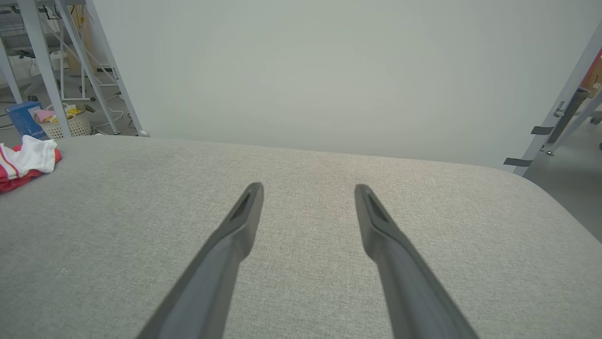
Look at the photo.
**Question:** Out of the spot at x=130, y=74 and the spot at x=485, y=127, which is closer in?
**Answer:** The spot at x=485, y=127.

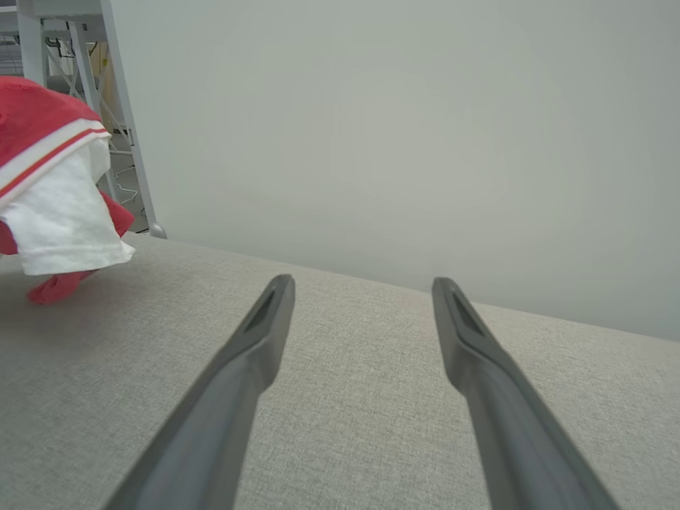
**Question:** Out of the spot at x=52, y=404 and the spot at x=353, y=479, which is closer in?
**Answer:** The spot at x=353, y=479.

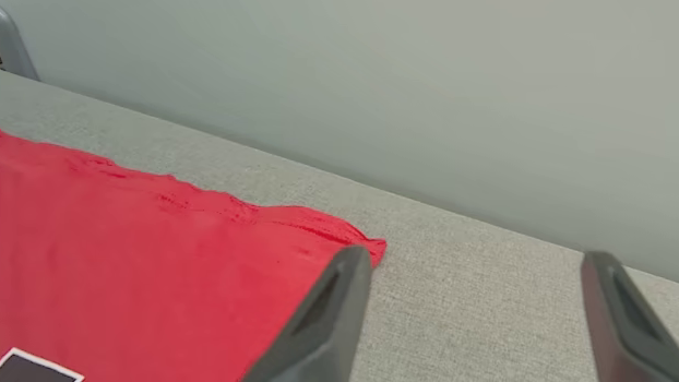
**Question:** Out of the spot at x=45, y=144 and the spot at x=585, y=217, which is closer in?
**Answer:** The spot at x=45, y=144.

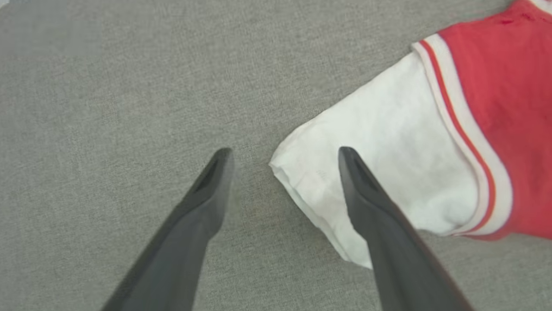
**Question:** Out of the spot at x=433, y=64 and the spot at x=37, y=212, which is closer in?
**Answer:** The spot at x=433, y=64.

